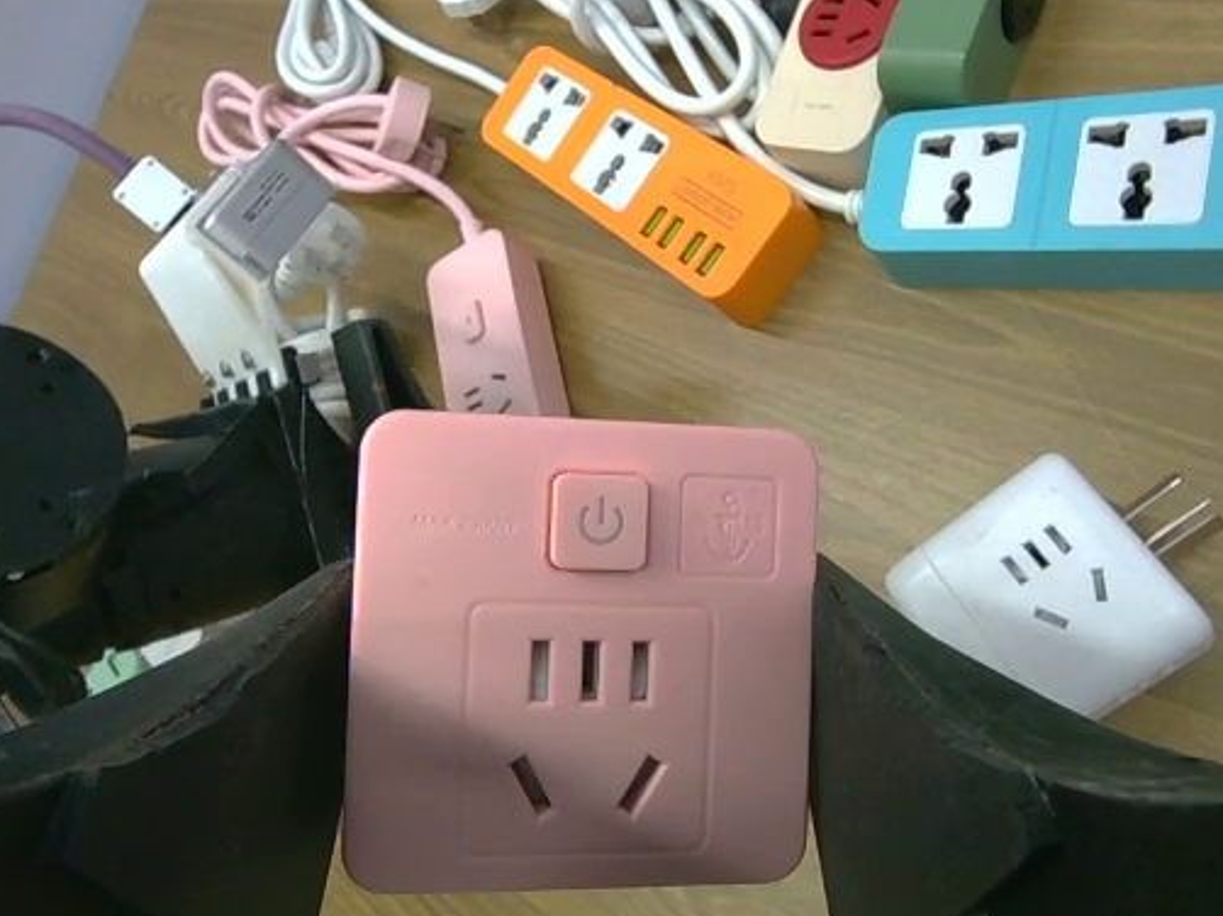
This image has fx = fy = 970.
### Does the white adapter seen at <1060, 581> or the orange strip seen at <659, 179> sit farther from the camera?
the orange strip

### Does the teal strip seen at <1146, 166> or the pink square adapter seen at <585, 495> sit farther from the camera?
the teal strip

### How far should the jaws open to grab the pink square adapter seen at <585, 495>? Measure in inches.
2.3 inches

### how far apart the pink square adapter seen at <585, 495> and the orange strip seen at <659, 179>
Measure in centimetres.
26.6 centimetres

